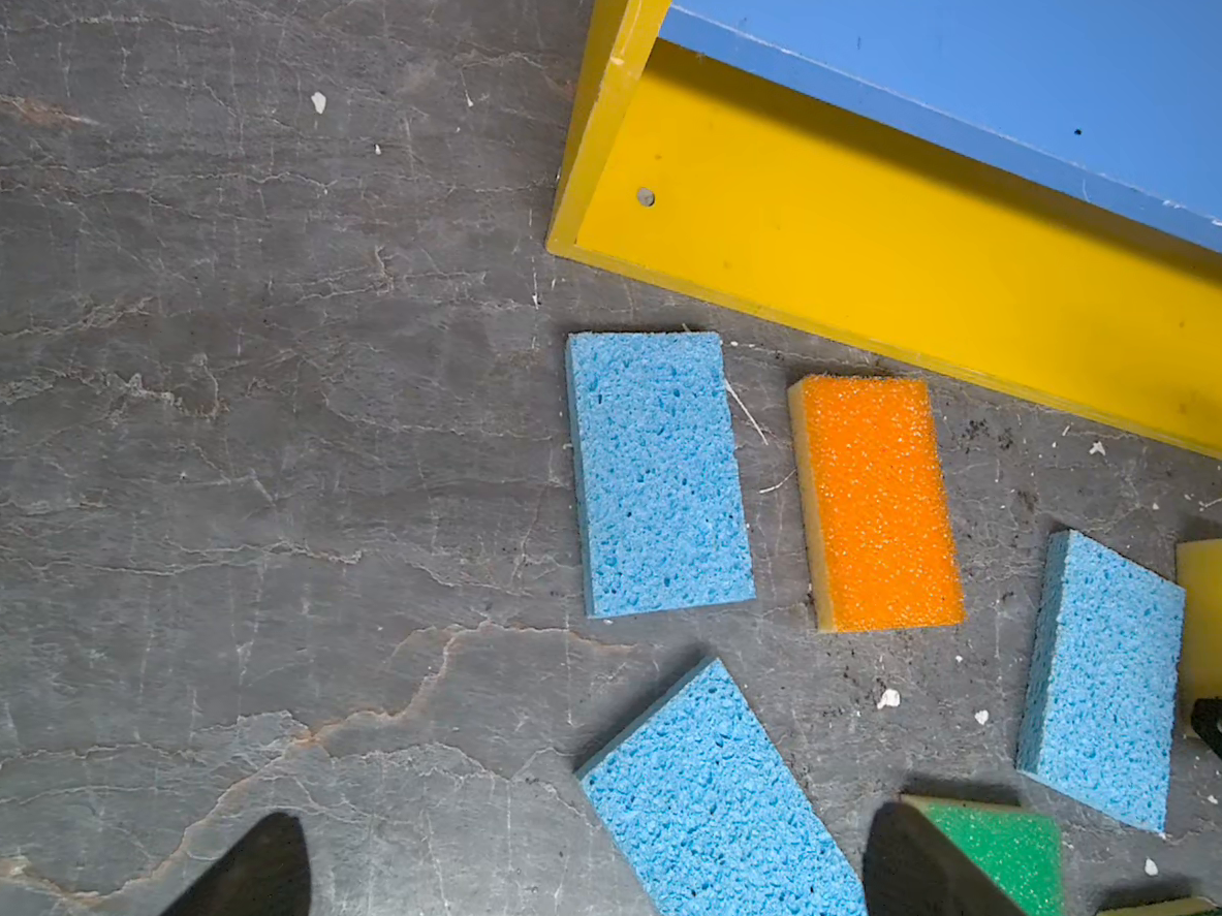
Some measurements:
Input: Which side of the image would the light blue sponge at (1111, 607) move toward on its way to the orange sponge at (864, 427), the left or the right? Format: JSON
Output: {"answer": "left"}
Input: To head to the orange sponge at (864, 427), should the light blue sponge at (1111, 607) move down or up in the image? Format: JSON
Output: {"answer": "up"}
